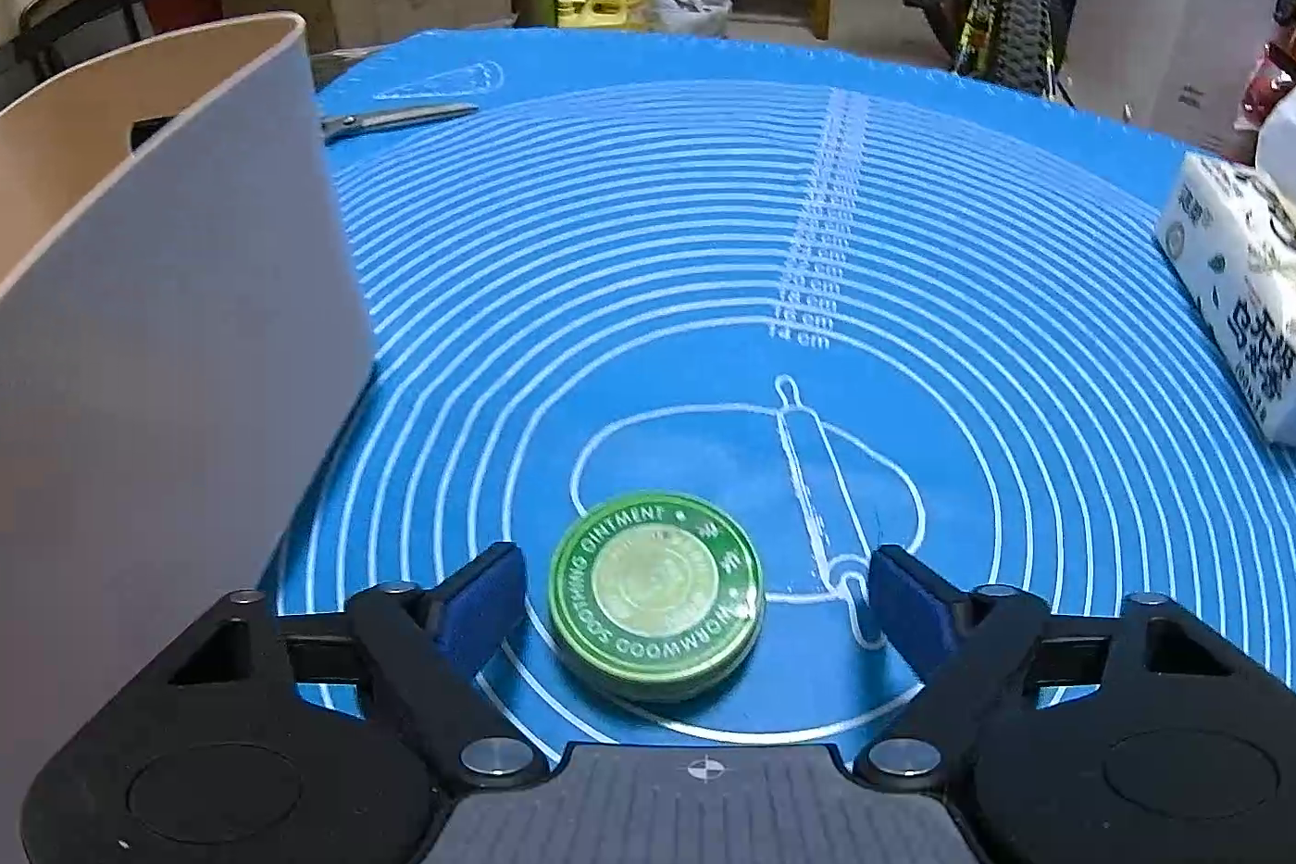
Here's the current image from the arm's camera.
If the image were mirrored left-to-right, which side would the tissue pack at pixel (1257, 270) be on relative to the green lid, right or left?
Left
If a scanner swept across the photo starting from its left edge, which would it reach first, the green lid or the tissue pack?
The green lid
